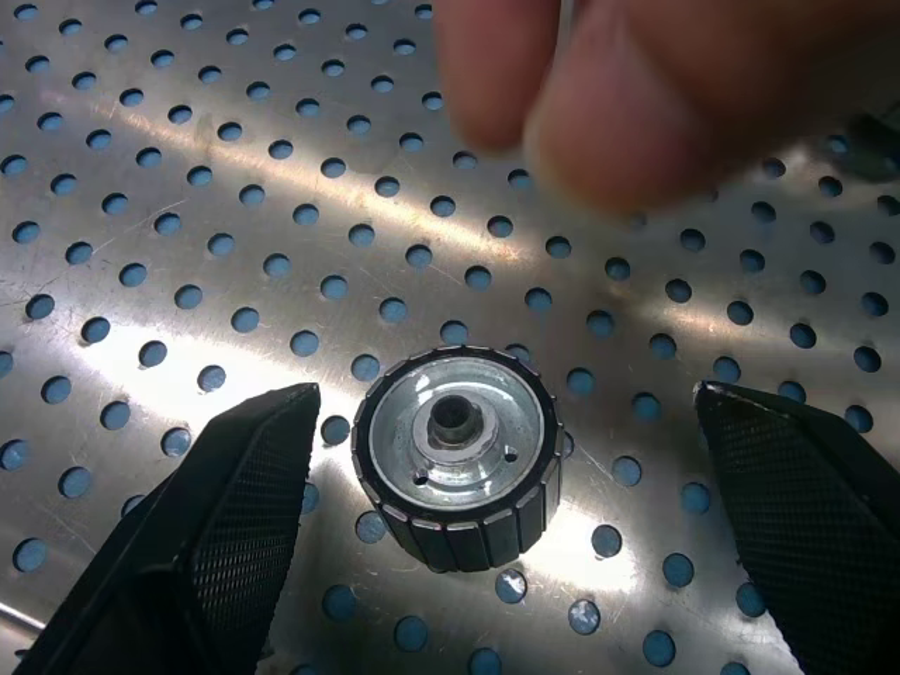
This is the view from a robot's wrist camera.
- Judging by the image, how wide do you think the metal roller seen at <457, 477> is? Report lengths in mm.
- 35 millimetres or so.
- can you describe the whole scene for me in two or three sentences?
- a round part with a ridged black side and a silver metal top sits on a shiny metal sheet full of round holes. two dark gripper fingers with textured pads are on either side of it. a person's blurry fingers reach in from the top of the view.
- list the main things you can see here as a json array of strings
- ["round black and silver knob-like part", "perforated metal surface", "two black gripper fingers", "human fingers"]
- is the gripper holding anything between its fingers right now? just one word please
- no
